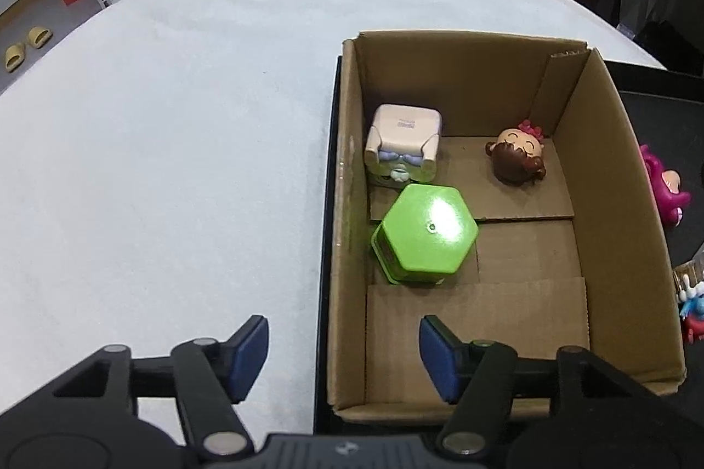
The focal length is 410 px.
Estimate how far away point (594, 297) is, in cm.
21.0
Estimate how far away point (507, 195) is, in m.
0.259
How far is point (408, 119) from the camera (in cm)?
24.3
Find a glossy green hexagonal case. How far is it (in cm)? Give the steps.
Position in the image: (427, 240)
Edges: (387, 212), (463, 262)
Size in the image = √((463 − 387)² + (262 − 212)²) = 91 px
True size ≈ 4.7 cm
Depth = focal length × true size ÷ size in the image = 410 × 4.7 ÷ 91 = 21.2 cm
